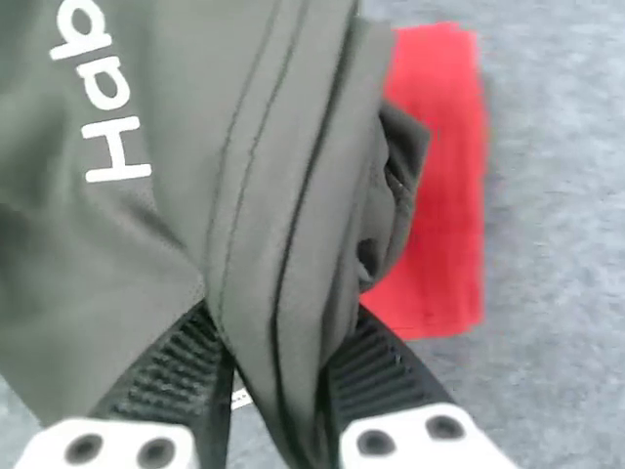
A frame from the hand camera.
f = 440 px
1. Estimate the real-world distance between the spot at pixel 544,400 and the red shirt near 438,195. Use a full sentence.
distance from the spot at pixel 544,400 to the red shirt near 438,195 is roughly 123 mm
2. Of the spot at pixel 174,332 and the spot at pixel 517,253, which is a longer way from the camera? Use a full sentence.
From the camera's viewpoint, the farther of the spot at pixel 174,332 and the spot at pixel 517,253 is the spot at pixel 517,253.
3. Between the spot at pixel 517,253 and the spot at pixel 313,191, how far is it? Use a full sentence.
The vector from the spot at pixel 313,191 to the spot at pixel 517,253 has a length of 185 mm.
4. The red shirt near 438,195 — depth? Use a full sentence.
The distance from the camera to the red shirt near 438,195 comes out to 223 mm.
